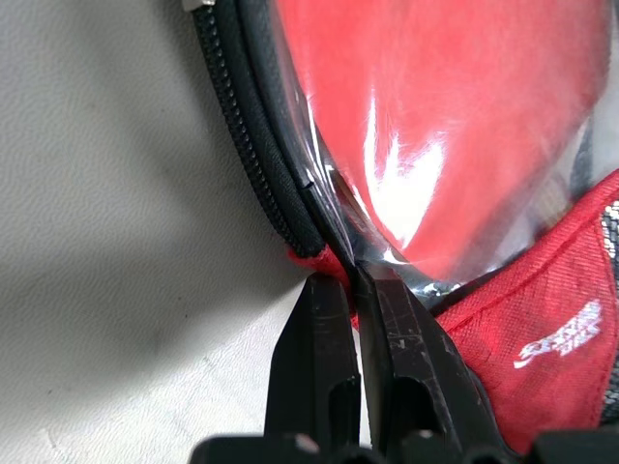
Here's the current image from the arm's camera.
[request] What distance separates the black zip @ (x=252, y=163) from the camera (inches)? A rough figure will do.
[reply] 3 in
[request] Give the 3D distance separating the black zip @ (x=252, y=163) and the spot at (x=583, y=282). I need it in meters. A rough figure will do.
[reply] 0.16 m
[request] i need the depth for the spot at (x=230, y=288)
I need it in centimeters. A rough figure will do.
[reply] 10 cm
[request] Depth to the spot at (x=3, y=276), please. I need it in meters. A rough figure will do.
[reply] 0.07 m
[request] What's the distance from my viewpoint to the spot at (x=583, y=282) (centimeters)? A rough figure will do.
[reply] 16 cm
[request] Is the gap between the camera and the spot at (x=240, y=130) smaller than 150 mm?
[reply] Yes
